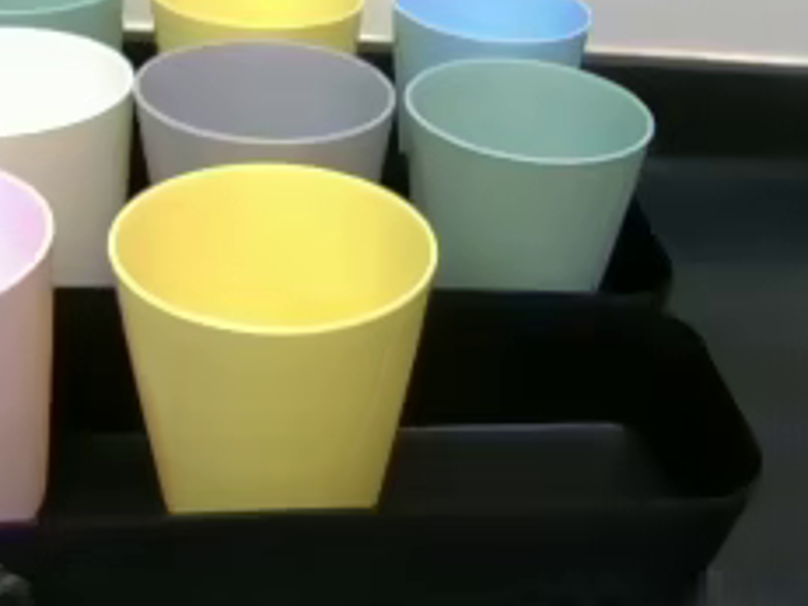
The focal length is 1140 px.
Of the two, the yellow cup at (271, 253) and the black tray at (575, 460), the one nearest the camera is the yellow cup.
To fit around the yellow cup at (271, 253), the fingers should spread 2.4 inches.
